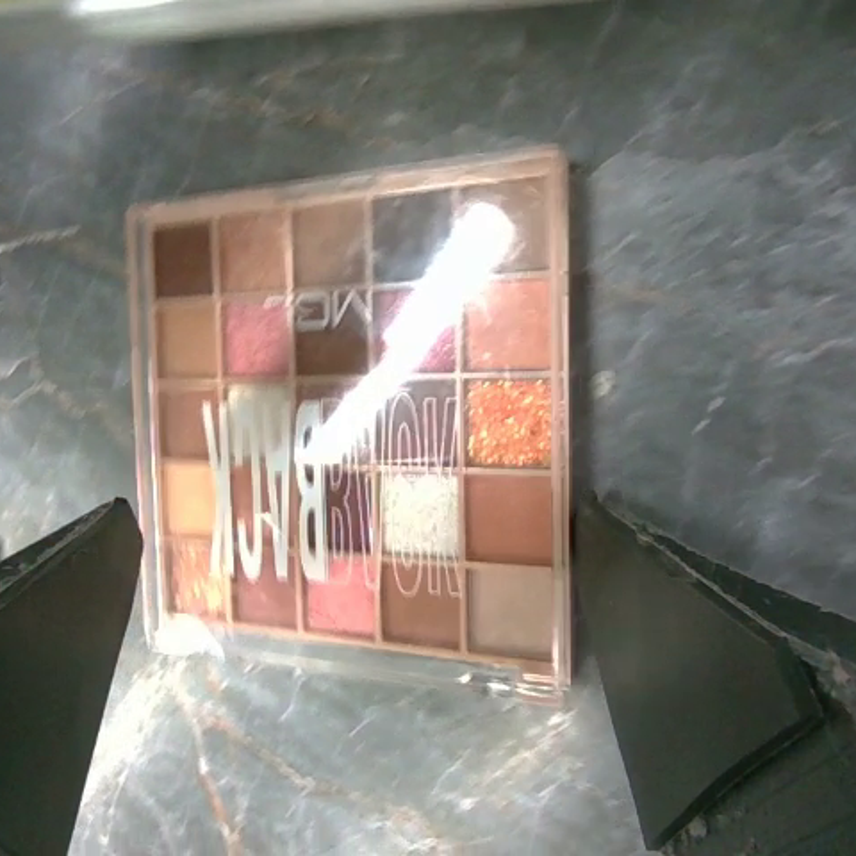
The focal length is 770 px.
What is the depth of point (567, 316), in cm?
15.2
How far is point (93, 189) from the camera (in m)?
0.199
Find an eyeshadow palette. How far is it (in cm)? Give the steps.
Location: (346, 302)
Edge pixels: (348, 176), (350, 670)
Span in pixels = √((350 − 348)² + (670 − 176)²) = 494 px
Real span ≈ 11.2 cm
Depth = focal length × real span ÷ span in pixels = 770 × 11.2 ÷ 494 = 17.5 cm
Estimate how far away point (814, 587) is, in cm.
13.8
